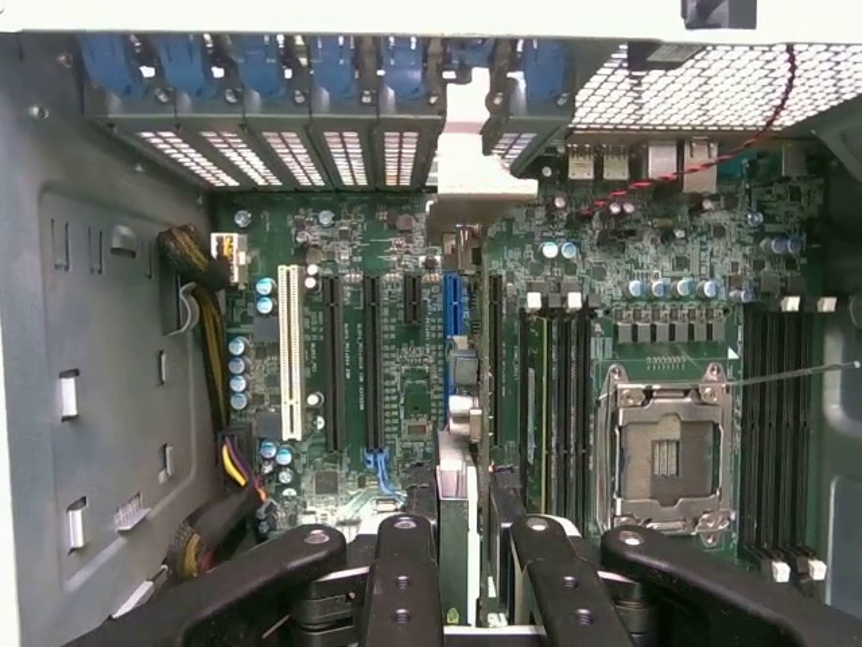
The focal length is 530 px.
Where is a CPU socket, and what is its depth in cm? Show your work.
Position in the image: (663, 434)
Endpoints: (595, 455), (730, 454)
Apparent span = √((730 − 595)² + (455 − 454)²) = 135 px
True span ≈ 7.6 cm
Depth = focal length × true span ÷ apparent span = 530 × 7.6 ÷ 135 = 29.8 cm
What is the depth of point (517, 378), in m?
0.28
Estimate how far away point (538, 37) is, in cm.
12.5
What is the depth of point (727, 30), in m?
0.13
